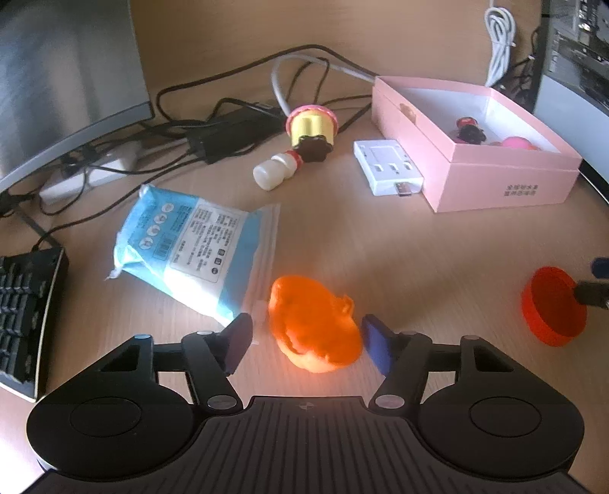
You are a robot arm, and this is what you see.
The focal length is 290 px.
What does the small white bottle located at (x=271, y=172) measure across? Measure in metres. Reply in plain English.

The estimated width of the small white bottle located at (x=271, y=172) is 0.024 metres.

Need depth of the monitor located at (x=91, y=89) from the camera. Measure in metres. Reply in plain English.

The monitor located at (x=91, y=89) lies at roughly 0.172 metres from the camera.

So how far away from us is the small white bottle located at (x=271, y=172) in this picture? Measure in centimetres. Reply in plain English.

The distance from the camera to the small white bottle located at (x=271, y=172) is 24.9 centimetres.

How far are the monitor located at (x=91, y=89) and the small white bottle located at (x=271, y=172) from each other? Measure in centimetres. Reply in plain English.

Taking depth into account, the monitor located at (x=91, y=89) and the small white bottle located at (x=271, y=172) are 20.0 centimetres apart.

